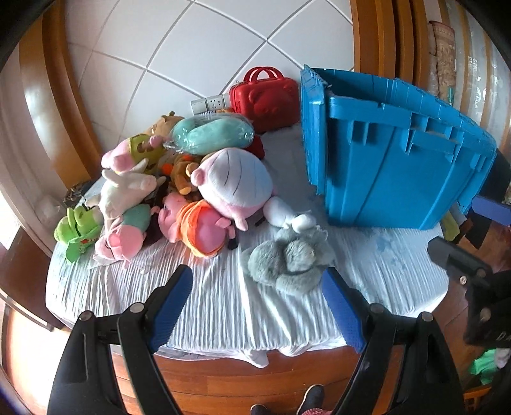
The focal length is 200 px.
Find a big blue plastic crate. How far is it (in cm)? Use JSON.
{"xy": [391, 156], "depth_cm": 25.2}
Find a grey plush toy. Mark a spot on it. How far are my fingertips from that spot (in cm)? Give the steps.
Where the fingertips would meet: at (255, 267), depth ≈ 13.1 cm
Grey plush toy: at (291, 262), depth ≈ 31.2 cm
Forward = object depth − fingertip depth = 31.2 − 13.1 = 18.1 cm
Right of the fingertips ≈ 5.9 cm
Down from the fingertips ≈ 4.2 cm
Distance = √(forward² + right² + down²) = √(18.1² + 5.9² + 4.2²) = 19.5 cm
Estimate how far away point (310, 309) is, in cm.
30.9
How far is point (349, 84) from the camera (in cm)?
57.0
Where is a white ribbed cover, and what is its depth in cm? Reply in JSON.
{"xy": [231, 316], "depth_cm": 32.0}
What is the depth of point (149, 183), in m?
0.423
